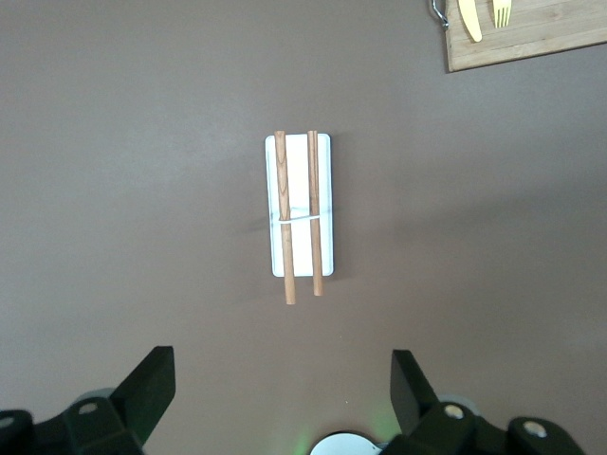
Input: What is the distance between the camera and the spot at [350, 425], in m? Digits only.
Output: 0.711
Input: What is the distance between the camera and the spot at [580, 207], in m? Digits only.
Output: 0.612
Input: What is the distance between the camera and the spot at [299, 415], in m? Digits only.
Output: 0.710
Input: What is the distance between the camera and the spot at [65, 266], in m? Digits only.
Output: 0.661
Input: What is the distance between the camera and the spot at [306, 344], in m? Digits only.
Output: 0.679
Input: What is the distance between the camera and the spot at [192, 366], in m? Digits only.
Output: 0.695
